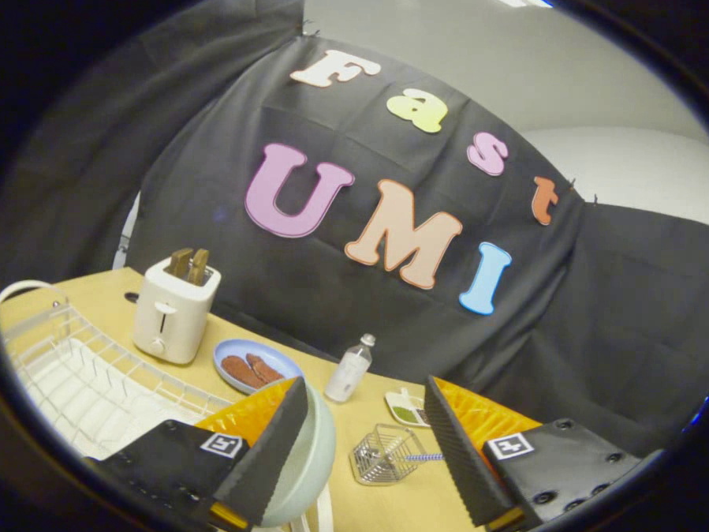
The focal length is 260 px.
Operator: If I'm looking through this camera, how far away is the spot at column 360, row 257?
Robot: 85.1 cm
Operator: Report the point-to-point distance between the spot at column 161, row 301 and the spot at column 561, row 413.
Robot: 135.2 cm
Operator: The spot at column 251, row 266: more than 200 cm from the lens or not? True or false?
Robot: false
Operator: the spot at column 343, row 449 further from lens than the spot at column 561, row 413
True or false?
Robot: false
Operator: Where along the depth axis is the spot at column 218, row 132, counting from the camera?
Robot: 72.7 cm
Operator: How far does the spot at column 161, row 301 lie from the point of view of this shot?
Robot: 34.4 cm
